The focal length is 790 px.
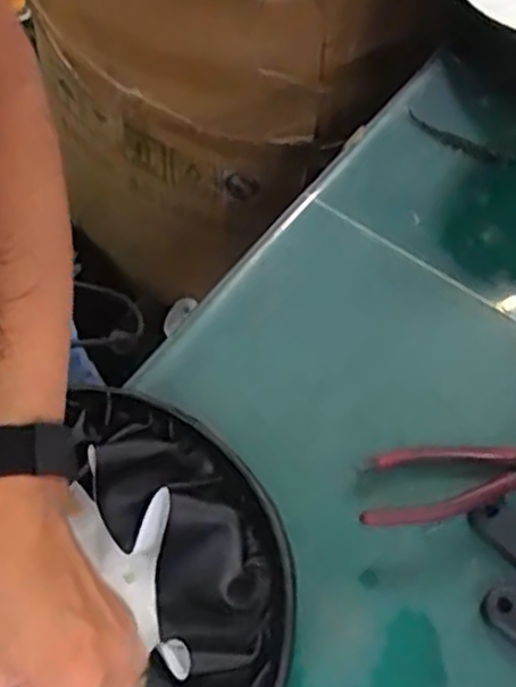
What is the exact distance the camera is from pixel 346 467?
50.5cm

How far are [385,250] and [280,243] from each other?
8.1 centimetres

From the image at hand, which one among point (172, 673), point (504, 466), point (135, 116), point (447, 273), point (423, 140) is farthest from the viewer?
point (135, 116)

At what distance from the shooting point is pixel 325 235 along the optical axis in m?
0.592

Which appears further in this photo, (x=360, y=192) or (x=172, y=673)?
(x=360, y=192)

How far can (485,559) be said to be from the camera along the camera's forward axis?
48.8 centimetres

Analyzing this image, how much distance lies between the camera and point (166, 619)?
0.416 metres

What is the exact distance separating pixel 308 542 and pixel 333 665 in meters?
0.067

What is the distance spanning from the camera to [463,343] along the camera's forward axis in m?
0.553

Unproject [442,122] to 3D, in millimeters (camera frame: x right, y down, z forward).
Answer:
(158, -189, 660)

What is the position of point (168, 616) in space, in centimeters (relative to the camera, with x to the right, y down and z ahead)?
(-4.6, 13.8, 41.6)

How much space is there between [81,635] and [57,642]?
0.011 meters

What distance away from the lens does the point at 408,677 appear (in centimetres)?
46.0

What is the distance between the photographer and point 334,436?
0.514 meters

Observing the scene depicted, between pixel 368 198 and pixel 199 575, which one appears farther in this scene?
pixel 368 198

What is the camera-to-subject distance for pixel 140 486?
1.429 ft

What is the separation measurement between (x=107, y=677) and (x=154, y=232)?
79.5 centimetres

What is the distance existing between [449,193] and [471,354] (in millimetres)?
150

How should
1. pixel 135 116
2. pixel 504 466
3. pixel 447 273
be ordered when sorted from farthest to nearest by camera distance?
pixel 135 116 → pixel 447 273 → pixel 504 466

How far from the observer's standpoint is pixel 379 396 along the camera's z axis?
1.733 feet

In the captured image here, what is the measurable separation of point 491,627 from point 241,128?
0.586 m

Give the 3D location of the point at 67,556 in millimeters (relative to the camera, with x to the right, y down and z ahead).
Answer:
(-81, 91, 345)
